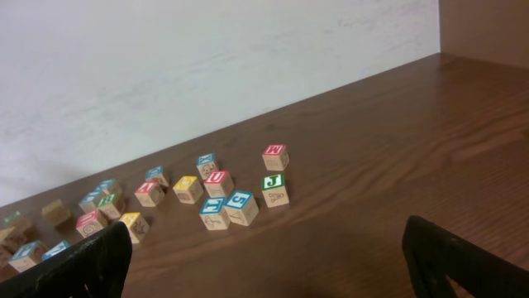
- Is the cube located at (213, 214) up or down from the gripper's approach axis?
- down
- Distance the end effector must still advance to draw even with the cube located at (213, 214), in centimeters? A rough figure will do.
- around 20 cm
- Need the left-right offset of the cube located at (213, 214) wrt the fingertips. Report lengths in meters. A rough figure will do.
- 0.06 m left
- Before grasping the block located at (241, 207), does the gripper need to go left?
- yes
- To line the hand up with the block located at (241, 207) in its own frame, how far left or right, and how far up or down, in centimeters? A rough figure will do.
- 3 cm left, then 13 cm down
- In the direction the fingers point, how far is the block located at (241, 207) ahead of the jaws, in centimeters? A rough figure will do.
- around 20 cm
